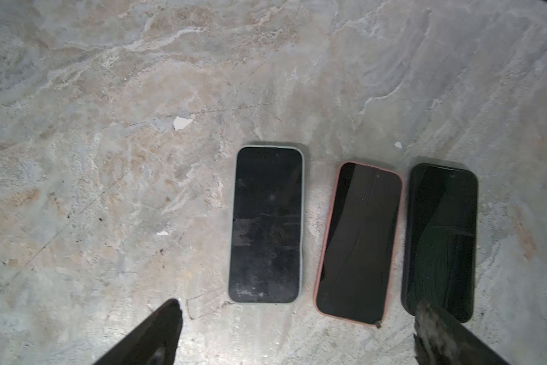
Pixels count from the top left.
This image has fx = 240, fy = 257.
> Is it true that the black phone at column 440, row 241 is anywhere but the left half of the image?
yes
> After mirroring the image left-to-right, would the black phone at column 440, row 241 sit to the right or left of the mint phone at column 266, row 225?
left
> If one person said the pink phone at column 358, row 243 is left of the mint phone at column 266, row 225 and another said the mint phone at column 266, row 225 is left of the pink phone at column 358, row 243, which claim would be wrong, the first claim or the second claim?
the first claim
